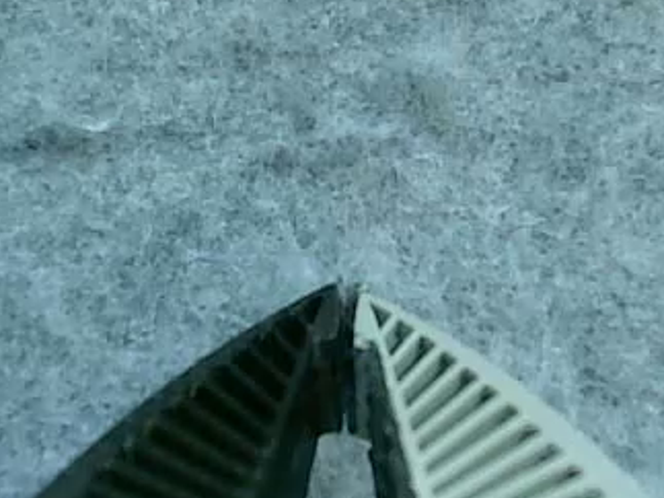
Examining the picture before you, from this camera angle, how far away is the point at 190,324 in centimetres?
13.5

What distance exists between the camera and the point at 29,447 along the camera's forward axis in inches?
5.40

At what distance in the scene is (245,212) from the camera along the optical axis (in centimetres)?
13.4

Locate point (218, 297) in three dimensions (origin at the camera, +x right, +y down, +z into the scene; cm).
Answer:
(-1.6, 0.7, 13.5)

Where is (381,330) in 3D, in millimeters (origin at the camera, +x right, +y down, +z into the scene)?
(6, 10, 118)

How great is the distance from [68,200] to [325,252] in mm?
38

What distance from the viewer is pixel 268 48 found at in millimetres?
134

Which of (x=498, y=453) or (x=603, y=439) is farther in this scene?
(x=603, y=439)

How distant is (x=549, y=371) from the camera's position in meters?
0.132

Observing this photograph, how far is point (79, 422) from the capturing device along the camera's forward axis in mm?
137

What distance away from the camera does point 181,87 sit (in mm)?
135

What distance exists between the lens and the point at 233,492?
0.094 m

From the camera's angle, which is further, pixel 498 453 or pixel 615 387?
pixel 615 387

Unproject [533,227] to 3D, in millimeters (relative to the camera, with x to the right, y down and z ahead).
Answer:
(29, -3, 132)

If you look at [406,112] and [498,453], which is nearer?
[498,453]

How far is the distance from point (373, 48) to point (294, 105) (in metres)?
0.014

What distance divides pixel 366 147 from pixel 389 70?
12mm

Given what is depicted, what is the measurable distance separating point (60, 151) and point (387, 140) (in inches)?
1.86

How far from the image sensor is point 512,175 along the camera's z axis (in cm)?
13.2

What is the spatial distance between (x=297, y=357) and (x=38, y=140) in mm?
53
